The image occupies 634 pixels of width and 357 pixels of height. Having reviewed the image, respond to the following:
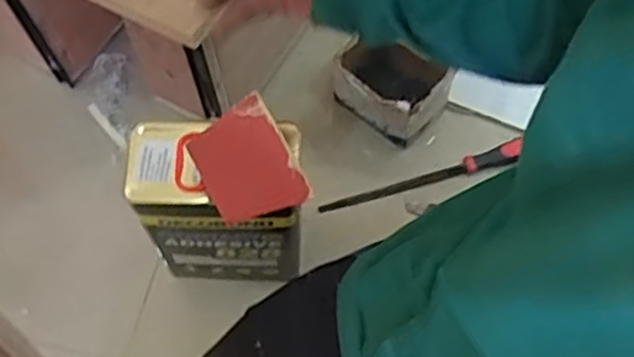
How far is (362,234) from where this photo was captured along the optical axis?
88.0 centimetres

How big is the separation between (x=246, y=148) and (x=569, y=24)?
300 mm

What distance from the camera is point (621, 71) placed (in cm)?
30.9

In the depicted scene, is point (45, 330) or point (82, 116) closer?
point (45, 330)

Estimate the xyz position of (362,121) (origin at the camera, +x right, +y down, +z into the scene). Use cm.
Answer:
(6.2, -7.8, 95.9)

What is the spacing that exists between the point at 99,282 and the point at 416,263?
48.7 cm

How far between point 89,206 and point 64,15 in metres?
0.246

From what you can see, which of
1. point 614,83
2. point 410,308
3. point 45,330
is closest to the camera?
point 614,83

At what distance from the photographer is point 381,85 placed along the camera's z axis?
3.095 ft

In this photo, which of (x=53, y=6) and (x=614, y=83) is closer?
(x=614, y=83)

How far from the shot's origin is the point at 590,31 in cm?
33.8

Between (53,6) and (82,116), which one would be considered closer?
(53,6)

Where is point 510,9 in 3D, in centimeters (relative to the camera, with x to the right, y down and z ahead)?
(12.6, -11.1, 45.9)

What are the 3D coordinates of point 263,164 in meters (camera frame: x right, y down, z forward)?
(-0.049, -0.012, 0.637)

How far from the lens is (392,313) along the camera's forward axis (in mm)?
543

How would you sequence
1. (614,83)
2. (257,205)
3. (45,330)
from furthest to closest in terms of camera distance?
(45,330) → (257,205) → (614,83)

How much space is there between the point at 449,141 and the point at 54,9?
0.536 meters

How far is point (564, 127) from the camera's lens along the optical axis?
1.216 feet

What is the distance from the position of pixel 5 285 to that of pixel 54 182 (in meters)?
0.140

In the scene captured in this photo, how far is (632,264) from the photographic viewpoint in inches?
12.14

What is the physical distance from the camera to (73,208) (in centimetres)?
88.5

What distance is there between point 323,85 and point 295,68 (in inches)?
1.86

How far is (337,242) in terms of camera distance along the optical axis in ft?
2.872
